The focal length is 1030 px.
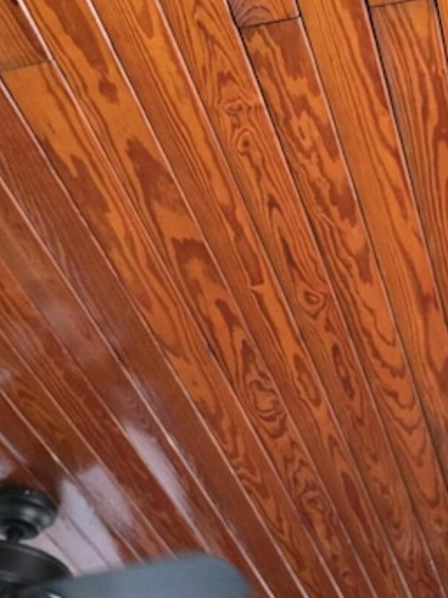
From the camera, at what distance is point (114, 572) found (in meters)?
1.63

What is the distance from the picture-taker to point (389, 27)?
3.75ft

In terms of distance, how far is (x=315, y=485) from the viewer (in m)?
1.89

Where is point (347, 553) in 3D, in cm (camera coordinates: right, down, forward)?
(25, 52, 206)

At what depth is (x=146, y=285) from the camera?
1529 millimetres

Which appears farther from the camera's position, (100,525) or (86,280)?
(100,525)

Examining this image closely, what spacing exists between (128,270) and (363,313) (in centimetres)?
35

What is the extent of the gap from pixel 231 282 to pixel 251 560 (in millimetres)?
852

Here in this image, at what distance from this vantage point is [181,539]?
6.92 feet

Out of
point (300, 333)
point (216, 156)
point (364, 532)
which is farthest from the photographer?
point (364, 532)

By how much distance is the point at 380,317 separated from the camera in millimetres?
1516

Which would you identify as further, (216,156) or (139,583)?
(139,583)

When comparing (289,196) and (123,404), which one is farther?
(123,404)

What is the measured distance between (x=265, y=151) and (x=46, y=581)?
88 centimetres

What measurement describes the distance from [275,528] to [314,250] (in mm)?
790

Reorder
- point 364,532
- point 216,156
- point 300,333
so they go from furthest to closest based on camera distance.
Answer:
point 364,532 > point 300,333 > point 216,156

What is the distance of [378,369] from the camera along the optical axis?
1.61 metres

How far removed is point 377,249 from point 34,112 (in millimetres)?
484

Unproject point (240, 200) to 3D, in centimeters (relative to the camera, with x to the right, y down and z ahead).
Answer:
(2, -13, 138)

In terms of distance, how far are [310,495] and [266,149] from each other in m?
0.83

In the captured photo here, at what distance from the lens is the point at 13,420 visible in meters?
1.82

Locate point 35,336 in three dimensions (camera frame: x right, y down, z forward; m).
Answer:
(-0.29, 0.06, 1.64)

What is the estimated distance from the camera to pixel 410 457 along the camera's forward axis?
5.84 feet
